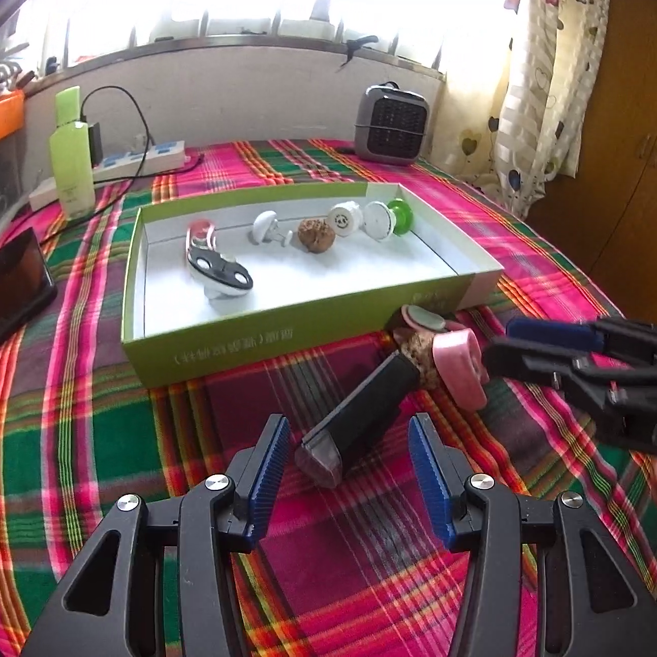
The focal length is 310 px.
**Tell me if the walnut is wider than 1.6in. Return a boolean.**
False

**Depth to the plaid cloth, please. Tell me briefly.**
The distance between the lens and the plaid cloth is 4.3in.

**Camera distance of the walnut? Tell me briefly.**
In this image, the depth of the walnut is roughly 8.5in.

